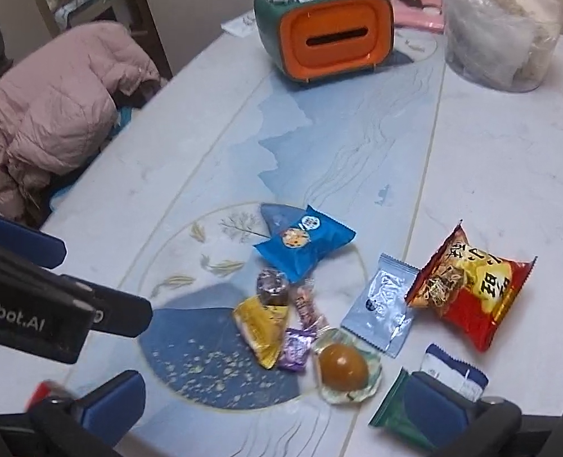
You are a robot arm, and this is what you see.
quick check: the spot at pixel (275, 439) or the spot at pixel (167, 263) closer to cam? spot at pixel (275, 439)
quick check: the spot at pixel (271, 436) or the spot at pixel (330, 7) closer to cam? spot at pixel (271, 436)
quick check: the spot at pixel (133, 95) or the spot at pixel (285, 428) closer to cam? spot at pixel (285, 428)
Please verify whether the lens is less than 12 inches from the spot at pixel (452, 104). nope
